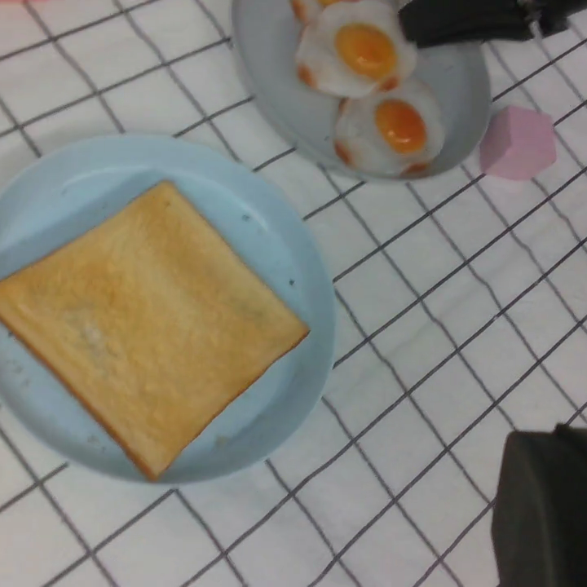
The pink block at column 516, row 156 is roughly 45 mm across.
